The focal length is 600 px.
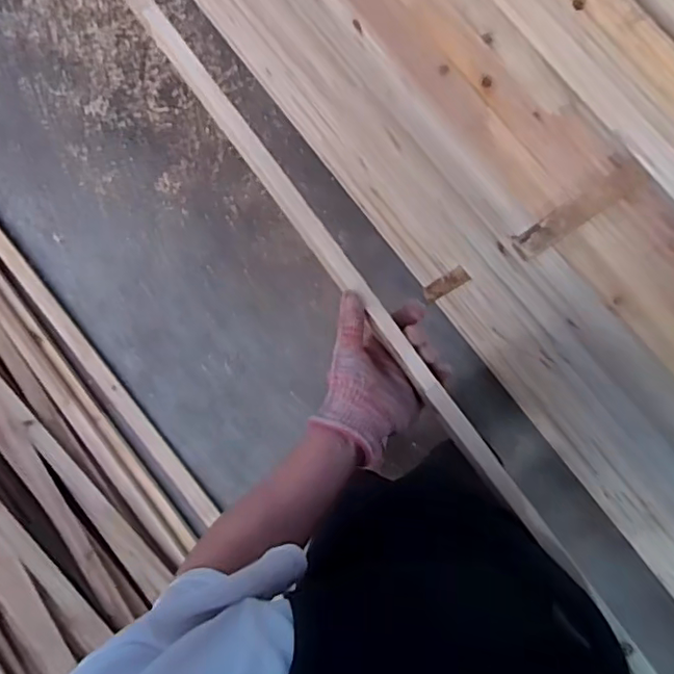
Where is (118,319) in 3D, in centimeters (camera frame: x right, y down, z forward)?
(-54.3, -4.3, 148.6)

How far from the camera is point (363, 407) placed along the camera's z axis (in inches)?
20.64

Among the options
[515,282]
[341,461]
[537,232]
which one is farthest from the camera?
[515,282]

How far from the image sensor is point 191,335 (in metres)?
1.472

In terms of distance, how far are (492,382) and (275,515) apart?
2.973ft

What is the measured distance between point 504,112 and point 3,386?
1.295 metres

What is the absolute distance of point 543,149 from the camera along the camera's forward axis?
610 millimetres

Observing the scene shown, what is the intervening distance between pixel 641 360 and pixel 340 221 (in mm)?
927

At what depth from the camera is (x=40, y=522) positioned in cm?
133.7

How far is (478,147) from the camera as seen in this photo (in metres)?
0.626

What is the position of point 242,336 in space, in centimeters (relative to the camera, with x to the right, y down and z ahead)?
(-23.0, -0.1, 146.7)

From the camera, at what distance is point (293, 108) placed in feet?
4.207

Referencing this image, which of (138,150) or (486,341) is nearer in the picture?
(486,341)

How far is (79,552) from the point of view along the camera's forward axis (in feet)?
4.297

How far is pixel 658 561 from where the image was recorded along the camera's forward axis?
42.69 inches

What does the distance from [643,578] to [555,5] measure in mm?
1135

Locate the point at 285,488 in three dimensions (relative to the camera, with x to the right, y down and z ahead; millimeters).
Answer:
(-42, 124, 493)

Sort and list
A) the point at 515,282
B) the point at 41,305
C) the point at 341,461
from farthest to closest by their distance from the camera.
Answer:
1. the point at 41,305
2. the point at 515,282
3. the point at 341,461

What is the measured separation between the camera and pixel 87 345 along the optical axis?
1.475m

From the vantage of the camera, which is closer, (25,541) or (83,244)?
(25,541)

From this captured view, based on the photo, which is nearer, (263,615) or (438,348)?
(263,615)

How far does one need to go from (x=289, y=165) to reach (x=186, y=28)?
1.530 ft

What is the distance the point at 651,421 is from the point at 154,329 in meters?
1.144
